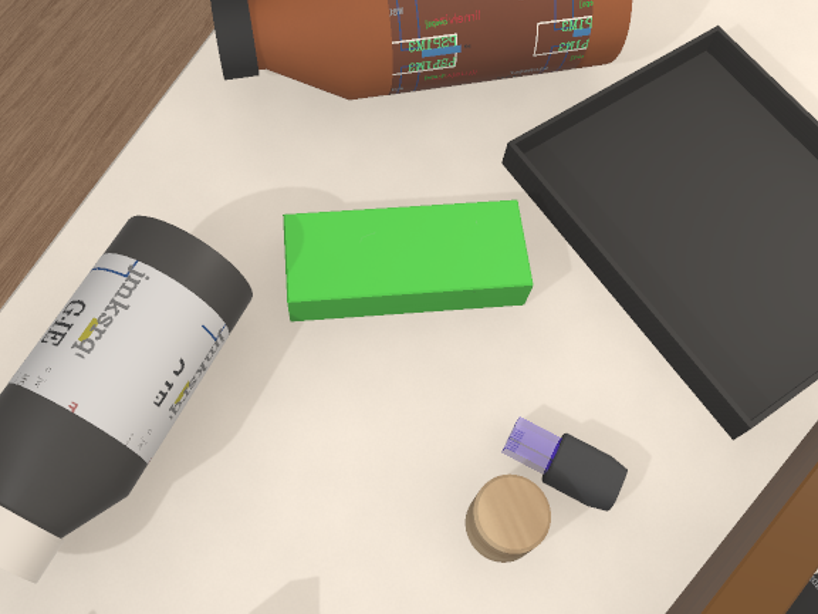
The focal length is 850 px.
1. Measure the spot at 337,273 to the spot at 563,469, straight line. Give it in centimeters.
10
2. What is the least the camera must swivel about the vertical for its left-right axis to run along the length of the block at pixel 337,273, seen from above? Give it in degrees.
6
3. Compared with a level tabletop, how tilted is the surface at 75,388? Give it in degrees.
7
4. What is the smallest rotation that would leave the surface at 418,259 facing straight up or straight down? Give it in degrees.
0
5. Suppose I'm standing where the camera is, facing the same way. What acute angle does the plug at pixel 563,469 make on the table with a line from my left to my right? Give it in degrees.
27
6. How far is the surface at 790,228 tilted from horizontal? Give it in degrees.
0
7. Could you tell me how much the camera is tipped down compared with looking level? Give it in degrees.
66
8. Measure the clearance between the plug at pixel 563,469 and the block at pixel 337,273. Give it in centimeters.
4
